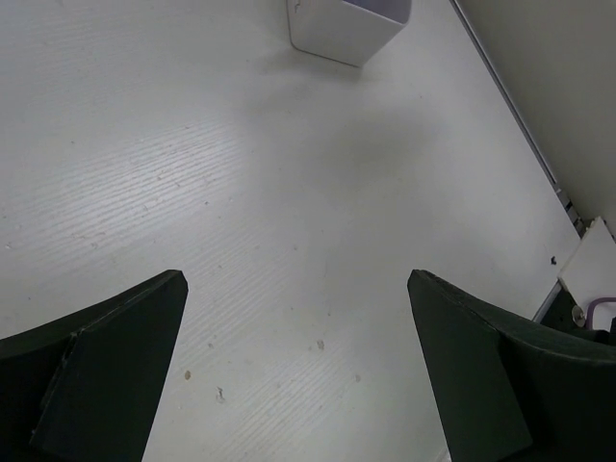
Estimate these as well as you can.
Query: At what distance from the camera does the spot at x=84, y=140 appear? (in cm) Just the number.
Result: 25.9
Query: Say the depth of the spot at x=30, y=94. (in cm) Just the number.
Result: 24.9
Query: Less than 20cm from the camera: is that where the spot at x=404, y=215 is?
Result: No
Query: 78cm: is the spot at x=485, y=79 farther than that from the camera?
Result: No
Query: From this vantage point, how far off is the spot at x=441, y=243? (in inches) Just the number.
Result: 16.4
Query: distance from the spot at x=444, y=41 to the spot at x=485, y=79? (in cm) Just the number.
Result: 8.8
